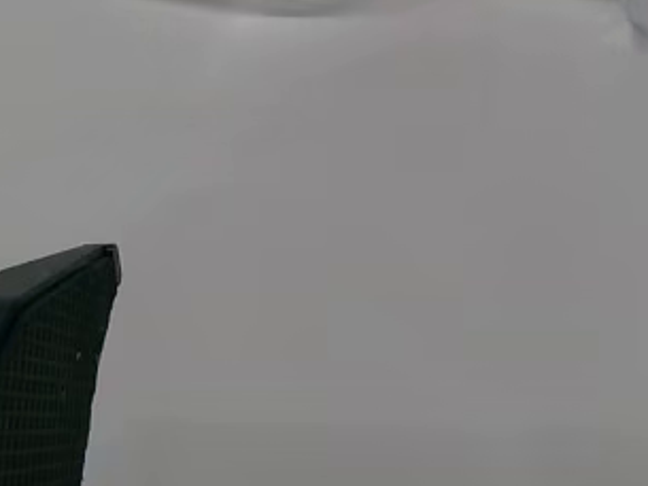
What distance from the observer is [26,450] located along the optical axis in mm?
74

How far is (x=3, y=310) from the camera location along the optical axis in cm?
7.4

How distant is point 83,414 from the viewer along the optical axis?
0.089 metres

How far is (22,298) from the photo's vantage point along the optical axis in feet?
0.253

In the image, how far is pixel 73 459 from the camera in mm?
86

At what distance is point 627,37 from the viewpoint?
29.1 centimetres

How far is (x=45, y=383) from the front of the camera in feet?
0.256
